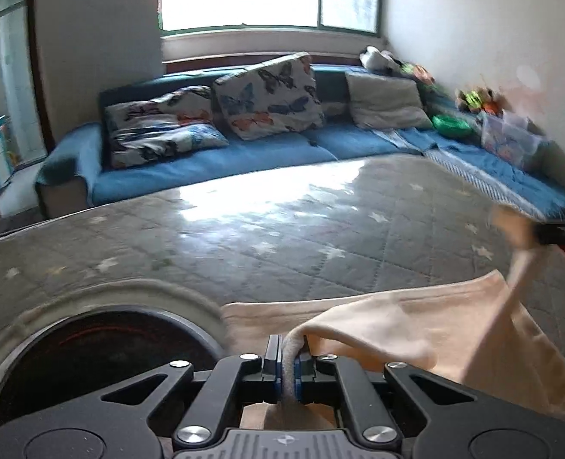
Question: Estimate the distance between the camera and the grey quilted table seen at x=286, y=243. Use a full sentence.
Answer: Looking through the camera, the grey quilted table seen at x=286, y=243 is about 33 centimeters away.

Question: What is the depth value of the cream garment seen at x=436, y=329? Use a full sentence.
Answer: The depth of the cream garment seen at x=436, y=329 is 23 centimeters.

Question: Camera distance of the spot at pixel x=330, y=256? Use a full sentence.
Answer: Measured from the camera, the spot at pixel x=330, y=256 is 31 centimeters away.

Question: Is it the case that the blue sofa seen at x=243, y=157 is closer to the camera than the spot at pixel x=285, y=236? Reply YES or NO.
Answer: NO

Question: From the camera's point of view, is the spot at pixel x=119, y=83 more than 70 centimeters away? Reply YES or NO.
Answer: YES

